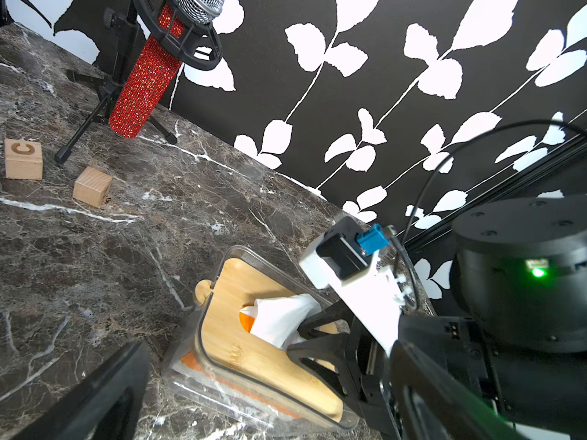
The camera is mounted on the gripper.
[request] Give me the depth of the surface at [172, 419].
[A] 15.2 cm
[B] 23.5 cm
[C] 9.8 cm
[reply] B
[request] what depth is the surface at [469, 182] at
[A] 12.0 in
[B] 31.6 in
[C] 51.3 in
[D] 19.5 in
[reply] B
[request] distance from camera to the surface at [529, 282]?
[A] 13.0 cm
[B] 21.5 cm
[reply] A
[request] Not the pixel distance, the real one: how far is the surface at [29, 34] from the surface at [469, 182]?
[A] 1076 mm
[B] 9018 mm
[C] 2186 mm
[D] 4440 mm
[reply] A
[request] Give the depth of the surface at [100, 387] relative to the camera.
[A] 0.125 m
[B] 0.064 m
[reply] B
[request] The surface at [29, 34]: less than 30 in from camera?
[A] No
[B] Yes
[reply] B
